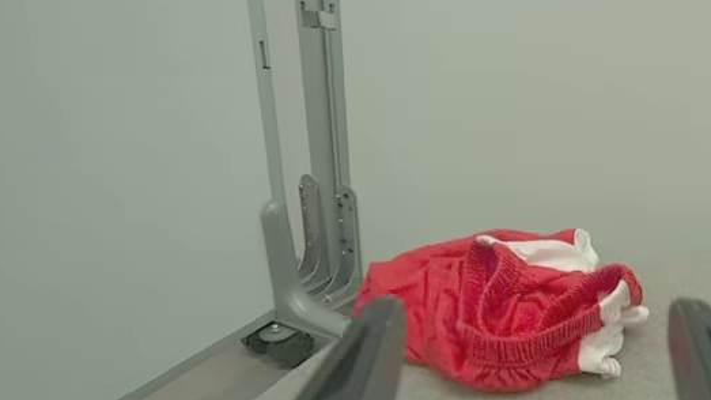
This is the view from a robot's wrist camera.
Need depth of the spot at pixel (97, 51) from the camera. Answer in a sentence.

The spot at pixel (97, 51) lies at roughly 79.4 centimetres from the camera.

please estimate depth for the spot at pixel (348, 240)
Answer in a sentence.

Relative to the camera, the spot at pixel (348, 240) sits at a depth of 117.4 centimetres.

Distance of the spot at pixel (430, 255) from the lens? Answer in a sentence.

Along the camera's viewing axis, the spot at pixel (430, 255) is 45.9 centimetres out.

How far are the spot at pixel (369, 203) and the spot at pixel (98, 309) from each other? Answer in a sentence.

Going straight from the spot at pixel (369, 203) to the spot at pixel (98, 309) covers 44.2 centimetres.

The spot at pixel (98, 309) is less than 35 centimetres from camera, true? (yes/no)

no

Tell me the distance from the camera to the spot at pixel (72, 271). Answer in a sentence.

Measured from the camera, the spot at pixel (72, 271) is 81.6 centimetres away.

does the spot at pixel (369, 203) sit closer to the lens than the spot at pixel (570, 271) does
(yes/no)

no

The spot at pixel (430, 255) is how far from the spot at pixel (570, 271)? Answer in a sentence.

The 3D distance between the spot at pixel (570, 271) and the spot at pixel (430, 255) comes to 9.7 centimetres.

